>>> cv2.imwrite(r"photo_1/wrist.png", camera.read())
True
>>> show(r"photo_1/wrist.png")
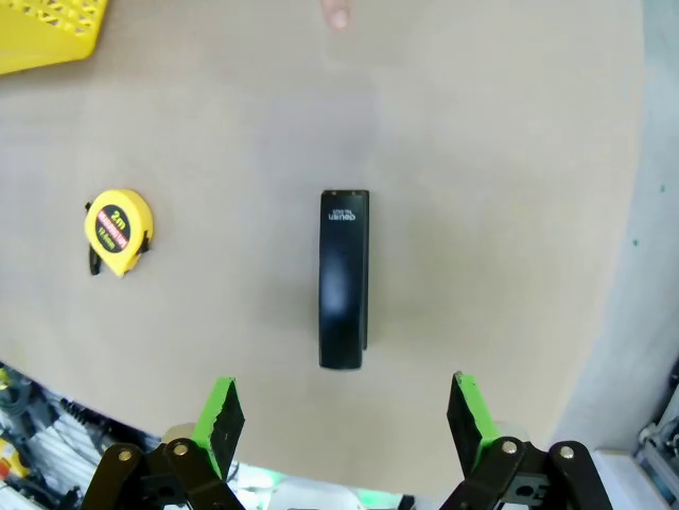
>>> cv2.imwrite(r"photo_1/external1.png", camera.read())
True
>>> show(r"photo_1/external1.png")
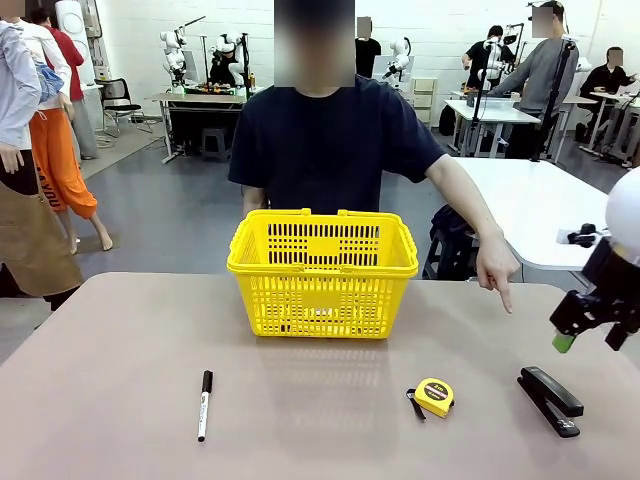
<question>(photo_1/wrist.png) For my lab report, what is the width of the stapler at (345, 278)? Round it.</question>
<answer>3 cm</answer>
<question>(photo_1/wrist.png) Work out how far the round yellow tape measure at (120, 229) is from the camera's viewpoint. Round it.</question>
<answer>27 cm</answer>
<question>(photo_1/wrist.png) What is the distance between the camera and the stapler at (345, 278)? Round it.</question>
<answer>24 cm</answer>
